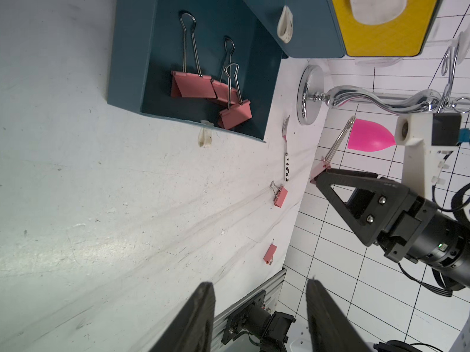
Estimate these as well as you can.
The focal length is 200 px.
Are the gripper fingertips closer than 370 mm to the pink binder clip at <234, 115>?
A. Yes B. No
A
